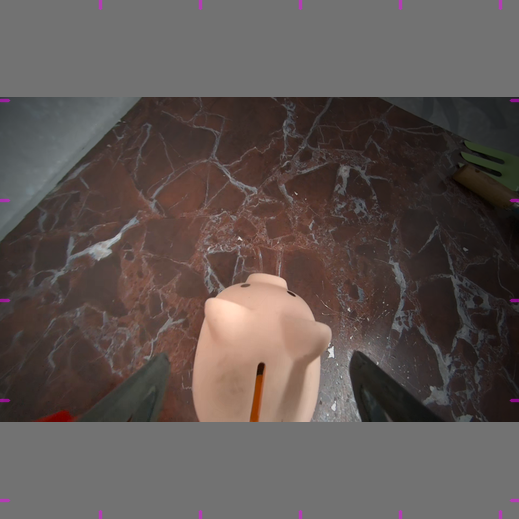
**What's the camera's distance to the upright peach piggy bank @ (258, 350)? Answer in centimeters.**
11.0 cm

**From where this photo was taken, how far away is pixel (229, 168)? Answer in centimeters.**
26.2 cm

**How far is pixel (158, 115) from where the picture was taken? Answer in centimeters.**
27.5 cm

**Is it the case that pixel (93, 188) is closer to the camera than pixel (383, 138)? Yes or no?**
yes

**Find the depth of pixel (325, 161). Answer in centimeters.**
27.9 cm

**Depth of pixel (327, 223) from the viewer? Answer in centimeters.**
25.1 cm

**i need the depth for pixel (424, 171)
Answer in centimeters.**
29.0 cm

